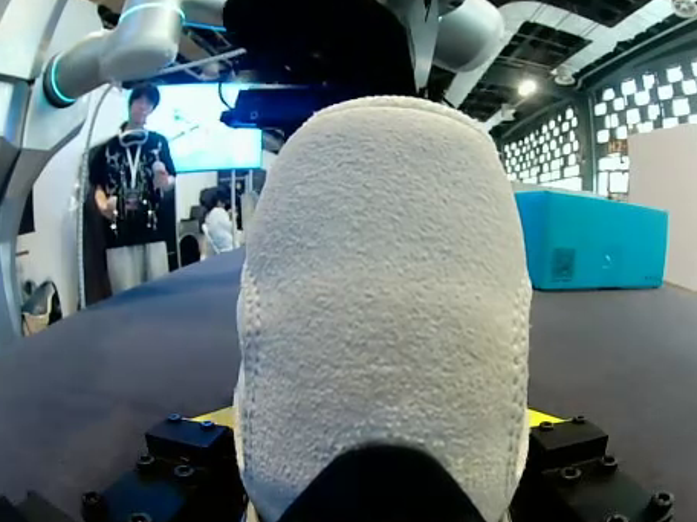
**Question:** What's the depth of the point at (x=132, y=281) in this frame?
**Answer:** 139.0 cm

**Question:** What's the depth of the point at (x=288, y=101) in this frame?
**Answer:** 13.8 cm

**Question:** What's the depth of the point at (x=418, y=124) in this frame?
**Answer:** 6.7 cm

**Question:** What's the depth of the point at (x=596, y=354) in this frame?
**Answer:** 19.3 cm

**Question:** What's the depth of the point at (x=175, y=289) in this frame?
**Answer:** 44.4 cm

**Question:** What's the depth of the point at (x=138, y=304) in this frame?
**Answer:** 36.4 cm

